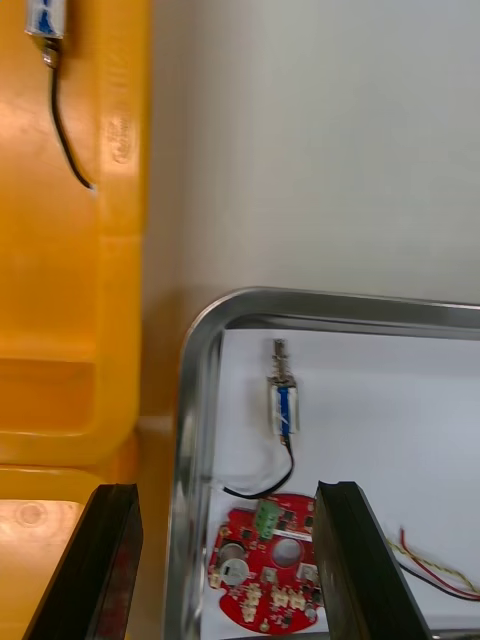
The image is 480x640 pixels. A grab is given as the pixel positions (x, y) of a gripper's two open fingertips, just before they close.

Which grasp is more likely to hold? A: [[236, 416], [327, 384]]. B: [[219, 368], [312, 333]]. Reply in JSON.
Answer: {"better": "A", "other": "misses"}

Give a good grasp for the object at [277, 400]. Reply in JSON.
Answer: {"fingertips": [[250, 421], [317, 410]]}

